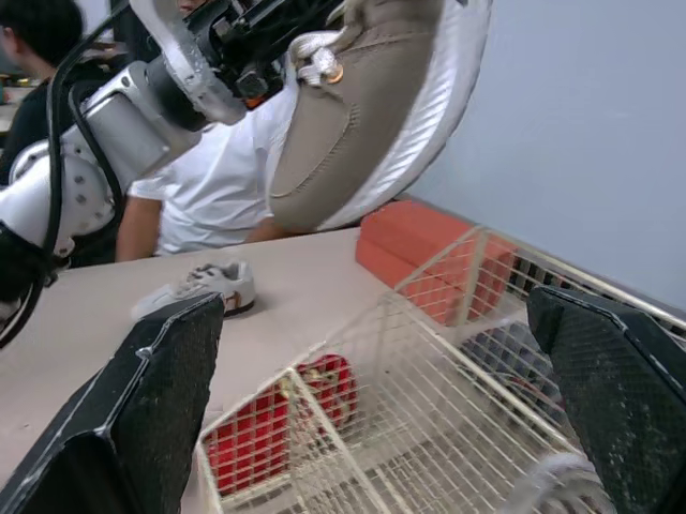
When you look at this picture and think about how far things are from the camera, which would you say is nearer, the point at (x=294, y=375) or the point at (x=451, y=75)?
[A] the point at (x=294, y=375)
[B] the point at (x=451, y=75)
[B] the point at (x=451, y=75)
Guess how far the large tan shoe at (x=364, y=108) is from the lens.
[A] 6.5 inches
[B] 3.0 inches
[A] 6.5 inches
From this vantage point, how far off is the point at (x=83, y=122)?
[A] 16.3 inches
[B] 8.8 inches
[B] 8.8 inches
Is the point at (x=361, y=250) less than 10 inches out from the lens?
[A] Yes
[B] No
[B] No
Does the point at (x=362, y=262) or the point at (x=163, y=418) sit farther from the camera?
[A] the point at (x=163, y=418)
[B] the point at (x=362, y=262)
[B] the point at (x=362, y=262)
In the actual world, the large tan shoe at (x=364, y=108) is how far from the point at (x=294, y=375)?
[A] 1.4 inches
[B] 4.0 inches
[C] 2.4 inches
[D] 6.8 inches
[D] 6.8 inches
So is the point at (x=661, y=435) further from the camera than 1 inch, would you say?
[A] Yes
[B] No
[A] Yes
